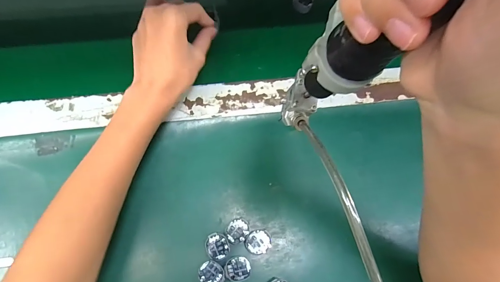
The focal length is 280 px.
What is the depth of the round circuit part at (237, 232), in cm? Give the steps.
Edges: (237, 217), (237, 243)
Actual span ≈ 2.8 cm
Apparent span = 243 - 217 = 26 px
Depth = focal length × actual span / apparent span = 280 × 2.8 / 26 = 30.2 cm
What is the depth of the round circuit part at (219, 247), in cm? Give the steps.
Edges: (217, 232), (217, 261)
Actual span ≈ 3.2 cm
Apparent span = 261 - 232 = 29 px
Depth = focal length × actual span / apparent span = 280 × 3.2 / 29 = 30.9 cm
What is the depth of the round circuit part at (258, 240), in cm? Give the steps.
Edges: (244, 242), (271, 242)
Actual span ≈ 2.9 cm
Apparent span = 271 - 244 = 27 px
Depth = focal length × actual span / apparent span = 280 × 2.9 / 27 = 30.1 cm
